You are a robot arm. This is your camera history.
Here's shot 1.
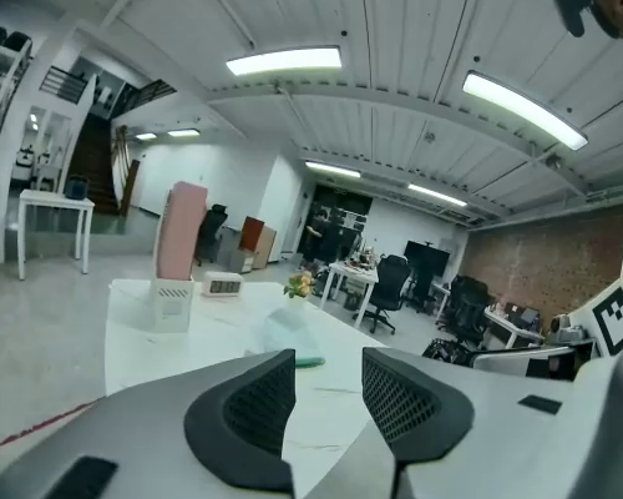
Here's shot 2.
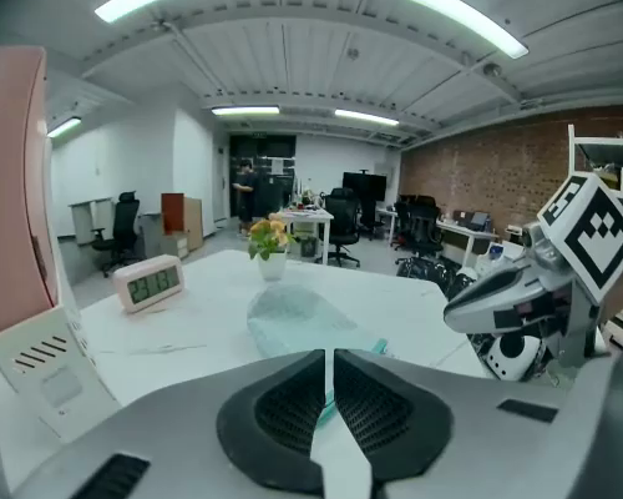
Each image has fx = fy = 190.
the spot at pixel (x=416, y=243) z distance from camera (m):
2.6
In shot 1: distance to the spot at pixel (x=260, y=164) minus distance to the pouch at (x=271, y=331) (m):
3.1
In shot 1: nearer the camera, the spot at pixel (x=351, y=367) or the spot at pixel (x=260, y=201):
spot at pixel (x=351, y=367)
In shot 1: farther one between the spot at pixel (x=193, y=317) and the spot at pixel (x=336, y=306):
spot at pixel (x=336, y=306)
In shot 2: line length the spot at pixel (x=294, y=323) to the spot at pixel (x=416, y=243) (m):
2.9
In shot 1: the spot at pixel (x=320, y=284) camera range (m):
3.3
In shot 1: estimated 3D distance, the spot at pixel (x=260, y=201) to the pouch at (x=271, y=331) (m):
3.4
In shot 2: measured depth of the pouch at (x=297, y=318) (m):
0.3
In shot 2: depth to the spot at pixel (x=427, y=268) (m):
1.7
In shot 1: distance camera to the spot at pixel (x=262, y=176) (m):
3.5
